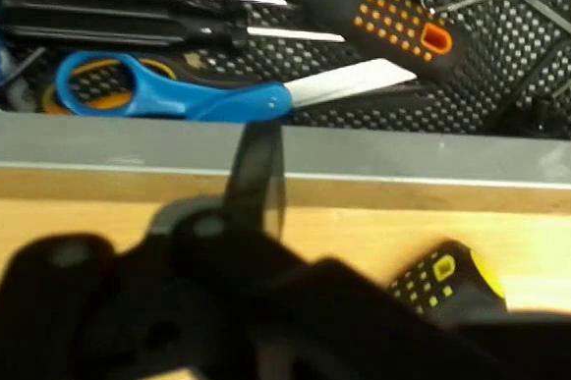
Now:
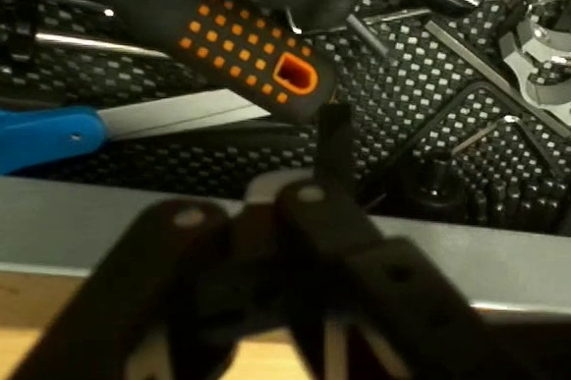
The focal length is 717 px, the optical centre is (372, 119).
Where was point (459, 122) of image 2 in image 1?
[551, 75]
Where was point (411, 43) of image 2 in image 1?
[512, 14]
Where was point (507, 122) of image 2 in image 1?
out of view
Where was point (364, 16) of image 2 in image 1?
out of view
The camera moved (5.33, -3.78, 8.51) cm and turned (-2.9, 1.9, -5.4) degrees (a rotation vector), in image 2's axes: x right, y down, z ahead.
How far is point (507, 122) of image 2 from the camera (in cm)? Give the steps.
Match in image 1: out of view, so can't triangulate
Depth ≈ 31.4 cm
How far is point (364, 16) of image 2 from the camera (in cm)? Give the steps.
Match in image 1: out of view, so can't triangulate
Depth ≈ 27.8 cm
